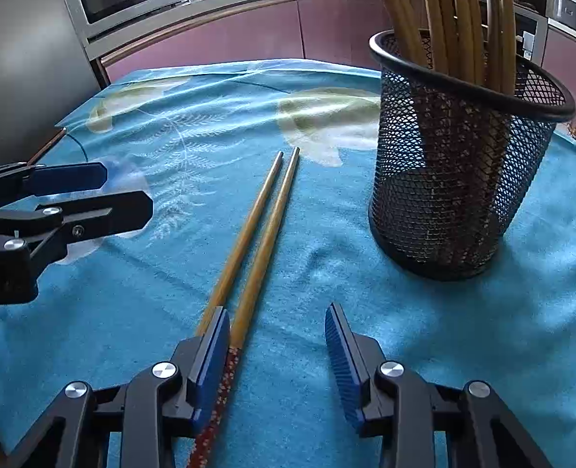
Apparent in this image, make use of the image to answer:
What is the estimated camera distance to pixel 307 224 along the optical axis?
168 millimetres

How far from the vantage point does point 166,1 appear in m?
0.669

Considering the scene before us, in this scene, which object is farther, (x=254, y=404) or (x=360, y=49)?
(x=360, y=49)

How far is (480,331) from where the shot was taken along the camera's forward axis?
114mm

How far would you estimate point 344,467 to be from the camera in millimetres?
88

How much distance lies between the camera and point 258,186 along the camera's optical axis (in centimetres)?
19.4

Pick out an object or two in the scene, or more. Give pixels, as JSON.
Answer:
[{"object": "black wire-mesh cylindrical holder", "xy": [465, 176]}]

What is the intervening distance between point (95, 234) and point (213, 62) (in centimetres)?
84.8

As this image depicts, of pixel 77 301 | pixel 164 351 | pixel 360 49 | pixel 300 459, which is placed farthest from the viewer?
pixel 360 49

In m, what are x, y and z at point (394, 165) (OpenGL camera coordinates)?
(0.045, 0.029, -0.119)

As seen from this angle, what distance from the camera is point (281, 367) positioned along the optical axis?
0.119 metres

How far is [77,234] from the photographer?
9.7 centimetres

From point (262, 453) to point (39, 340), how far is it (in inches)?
5.94

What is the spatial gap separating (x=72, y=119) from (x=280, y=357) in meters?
0.467

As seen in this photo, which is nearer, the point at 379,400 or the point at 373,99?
the point at 379,400

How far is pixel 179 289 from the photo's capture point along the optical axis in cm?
15.0

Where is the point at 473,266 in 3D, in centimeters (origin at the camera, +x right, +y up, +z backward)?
(9.2, -1.5, -12.8)

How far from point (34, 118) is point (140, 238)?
1.712 feet
